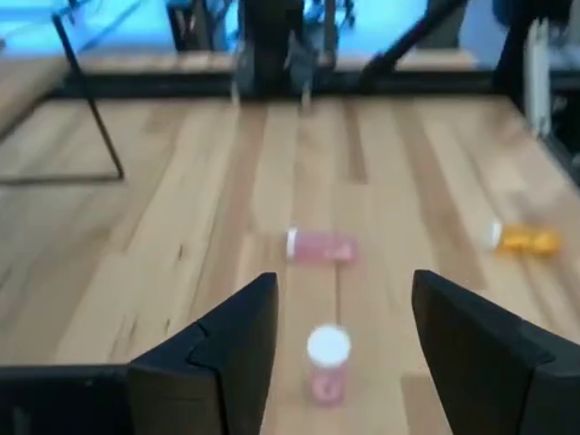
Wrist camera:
Estimate depth: point (x=367, y=161).
Answer: 482 mm
Estimate, in the real 3D scene, the distance from point (x=395, y=117) to point (x=68, y=214).
Answer: 437 mm
Can you measure point (x=475, y=216) to point (x=12, y=353)?
Answer: 431 mm
How far away does point (x=475, y=216) sit from the point where this was shot?
Answer: 400 mm
Point (x=239, y=279) is how far from the camera?
Answer: 352 mm
How far is point (x=68, y=214) from where the picture was taken?
Answer: 430 mm
i need the depth for point (x=12, y=353)
Answer: 308 mm
